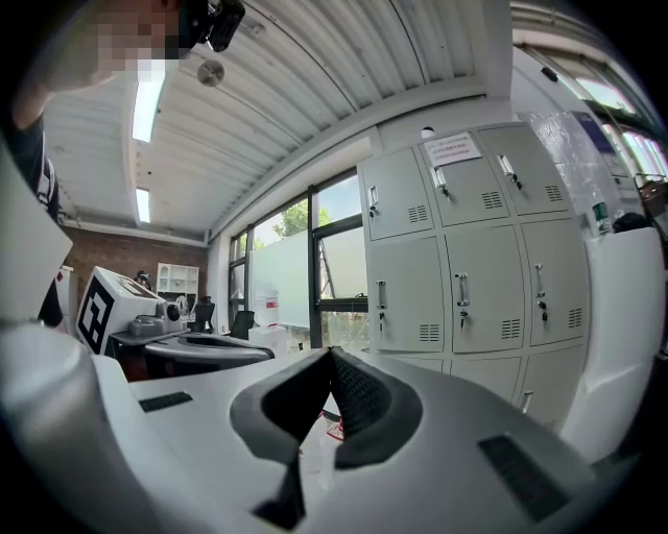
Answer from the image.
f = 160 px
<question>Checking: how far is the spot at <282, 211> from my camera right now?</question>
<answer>About 2.36 m</answer>
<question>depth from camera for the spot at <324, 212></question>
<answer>About 1.86 m</answer>
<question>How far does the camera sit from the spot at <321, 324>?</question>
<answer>About 1.80 m</answer>
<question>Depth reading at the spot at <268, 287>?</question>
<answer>About 1.47 m</answer>
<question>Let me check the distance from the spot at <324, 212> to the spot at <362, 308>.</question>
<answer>About 1.21 m</answer>
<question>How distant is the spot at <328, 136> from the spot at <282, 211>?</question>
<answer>About 1.34 m</answer>
